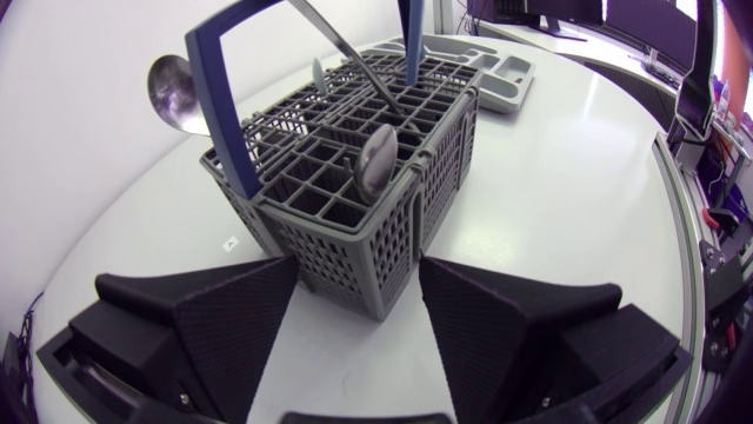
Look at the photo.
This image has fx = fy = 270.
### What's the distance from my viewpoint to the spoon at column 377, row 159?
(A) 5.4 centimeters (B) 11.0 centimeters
B

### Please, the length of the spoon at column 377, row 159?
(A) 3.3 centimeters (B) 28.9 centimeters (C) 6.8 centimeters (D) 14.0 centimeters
A

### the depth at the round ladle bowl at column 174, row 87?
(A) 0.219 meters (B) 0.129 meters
B

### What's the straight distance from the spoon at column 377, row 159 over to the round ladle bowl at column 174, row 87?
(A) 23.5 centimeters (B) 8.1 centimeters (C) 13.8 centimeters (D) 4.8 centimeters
C

